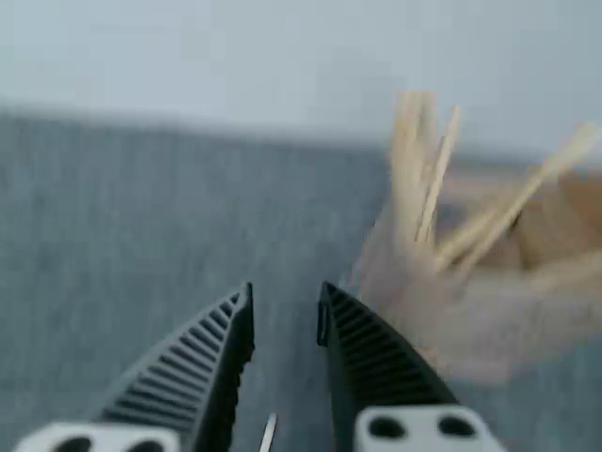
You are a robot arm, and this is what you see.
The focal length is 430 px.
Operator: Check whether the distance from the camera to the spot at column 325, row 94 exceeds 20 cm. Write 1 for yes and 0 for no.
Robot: 1
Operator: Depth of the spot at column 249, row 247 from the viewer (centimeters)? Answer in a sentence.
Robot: The spot at column 249, row 247 appears at a camera distance of 38.6 cm.
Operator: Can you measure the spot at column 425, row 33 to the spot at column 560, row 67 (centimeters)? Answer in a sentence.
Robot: A straight line from the spot at column 425, row 33 to the spot at column 560, row 67 would be 14.0 cm long.
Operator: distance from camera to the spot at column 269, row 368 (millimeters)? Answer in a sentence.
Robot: The spot at column 269, row 368 sits 308 mm from the camera.
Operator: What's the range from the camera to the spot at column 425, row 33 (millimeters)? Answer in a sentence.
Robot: From where the picture was taken, the spot at column 425, row 33 is about 403 mm away.
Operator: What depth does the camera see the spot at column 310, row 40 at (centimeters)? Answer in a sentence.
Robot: The z-distance from the camera to the spot at column 310, row 40 is 41.8 cm.
